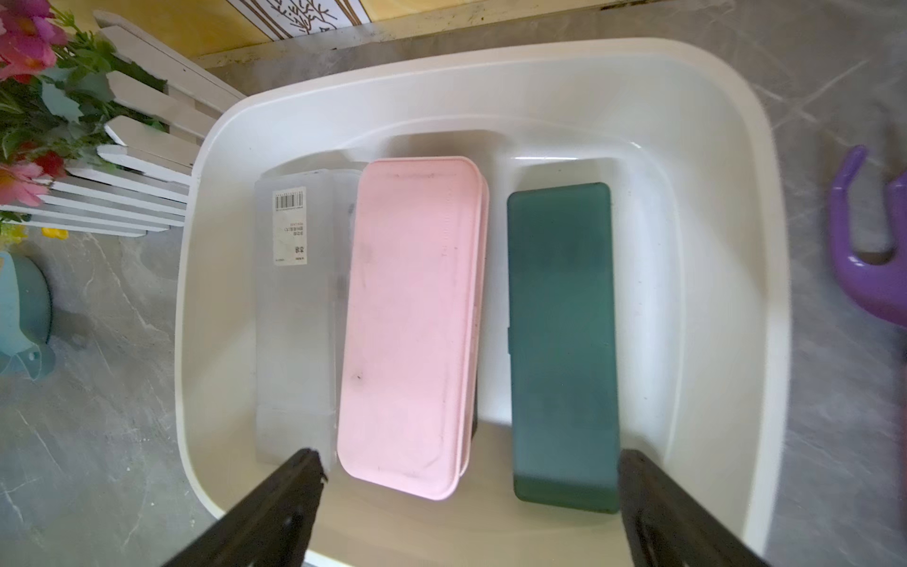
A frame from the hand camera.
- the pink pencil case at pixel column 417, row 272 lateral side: left
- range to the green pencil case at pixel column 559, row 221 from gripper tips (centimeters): 16.5
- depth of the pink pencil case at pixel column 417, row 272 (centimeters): 21.1
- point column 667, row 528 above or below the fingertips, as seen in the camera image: below
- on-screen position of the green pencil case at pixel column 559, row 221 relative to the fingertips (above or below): above
